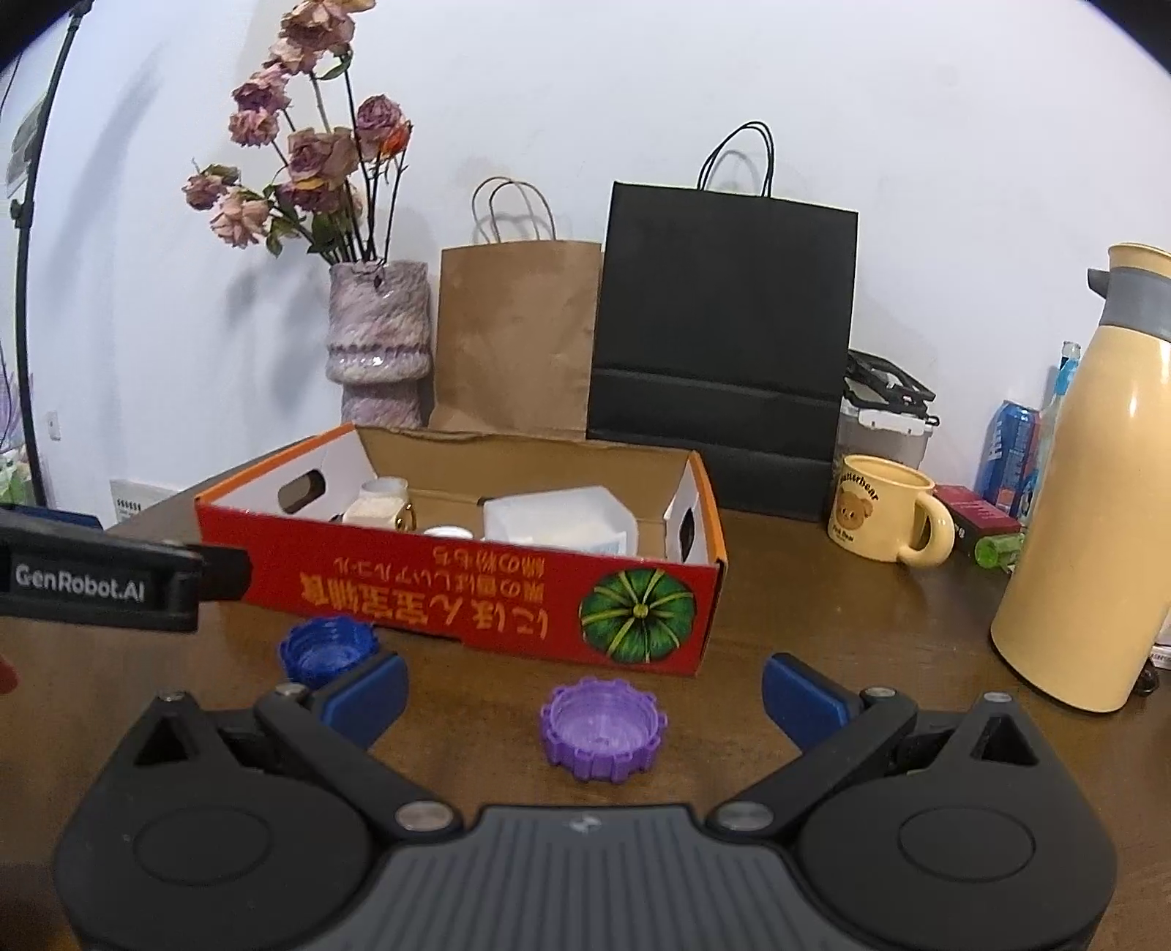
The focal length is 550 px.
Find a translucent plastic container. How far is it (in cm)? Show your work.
Location: (587, 519)
Edges: (483, 513), (636, 522)
Apparent span = √((636 − 483)² + (522 − 513)²) = 153 px
Actual span ≈ 9.7 cm
Distance = focal length × actual span / apparent span = 550 × 9.7 / 153 = 34.9 cm
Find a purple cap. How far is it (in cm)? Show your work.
Location: (599, 728)
Edges: (541, 725), (662, 733)
Apparent span = √((662 − 541)² + (733 − 725)²) = 121 px
Actual span ≈ 5.2 cm
Distance = focal length × actual span / apparent span = 550 × 5.2 / 121 = 23.6 cm
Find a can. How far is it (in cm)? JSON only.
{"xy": [1014, 427], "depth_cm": 50.5}
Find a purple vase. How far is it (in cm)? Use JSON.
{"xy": [380, 315], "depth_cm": 56.0}
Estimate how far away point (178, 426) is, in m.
0.84
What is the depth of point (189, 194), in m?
0.47
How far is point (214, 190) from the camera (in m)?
0.49
